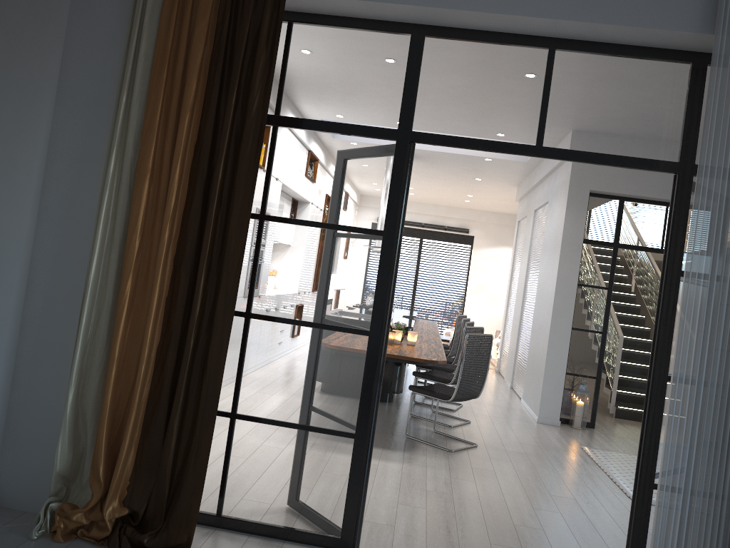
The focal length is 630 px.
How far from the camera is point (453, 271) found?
52.5 ft

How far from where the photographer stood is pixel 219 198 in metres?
2.96

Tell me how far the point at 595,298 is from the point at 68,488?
597 cm

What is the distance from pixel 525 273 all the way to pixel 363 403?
22.5 feet

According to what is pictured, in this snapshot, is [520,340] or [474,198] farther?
[474,198]

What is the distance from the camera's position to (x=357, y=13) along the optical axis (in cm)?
323

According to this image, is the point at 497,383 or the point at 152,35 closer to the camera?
the point at 152,35

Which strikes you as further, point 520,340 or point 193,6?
point 520,340

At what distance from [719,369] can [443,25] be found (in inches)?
82.3

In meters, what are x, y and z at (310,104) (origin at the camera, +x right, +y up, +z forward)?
(-0.28, 0.80, 3.29)

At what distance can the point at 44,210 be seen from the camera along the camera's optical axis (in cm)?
318

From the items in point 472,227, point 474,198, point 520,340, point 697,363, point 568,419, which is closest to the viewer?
point 697,363

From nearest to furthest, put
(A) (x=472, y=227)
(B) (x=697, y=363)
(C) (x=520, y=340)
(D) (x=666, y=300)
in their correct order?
1. (B) (x=697, y=363)
2. (D) (x=666, y=300)
3. (C) (x=520, y=340)
4. (A) (x=472, y=227)

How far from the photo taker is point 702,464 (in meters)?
2.79

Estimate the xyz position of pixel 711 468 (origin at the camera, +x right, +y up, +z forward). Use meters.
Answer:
(1.52, -0.92, 2.77)

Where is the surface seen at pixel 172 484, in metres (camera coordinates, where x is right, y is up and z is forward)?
(-0.88, -1.04, 2.90)

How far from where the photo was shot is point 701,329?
110 inches

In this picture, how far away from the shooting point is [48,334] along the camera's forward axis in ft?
10.3

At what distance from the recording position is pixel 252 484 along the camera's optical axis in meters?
3.24

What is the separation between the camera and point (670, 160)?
10.2ft

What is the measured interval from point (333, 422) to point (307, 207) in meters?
1.11

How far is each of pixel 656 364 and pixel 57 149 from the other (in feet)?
10.3

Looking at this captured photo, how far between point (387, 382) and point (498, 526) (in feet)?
10.4
